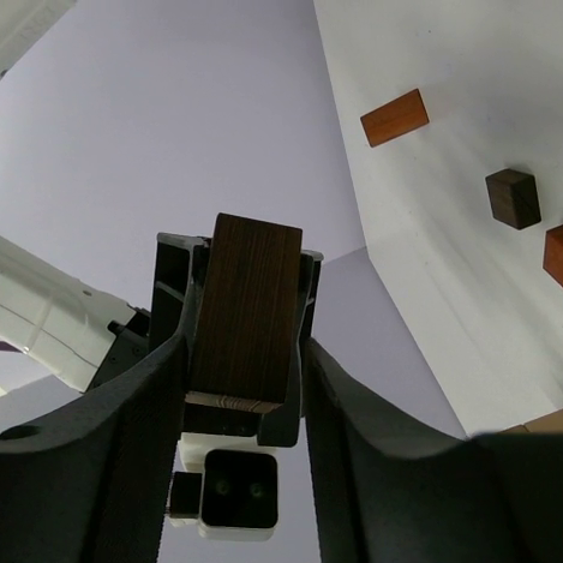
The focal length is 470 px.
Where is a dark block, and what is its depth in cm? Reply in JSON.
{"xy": [513, 197], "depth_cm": 27.5}
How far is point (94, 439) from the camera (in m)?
0.071
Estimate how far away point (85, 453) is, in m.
0.065
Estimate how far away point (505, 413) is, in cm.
49.2
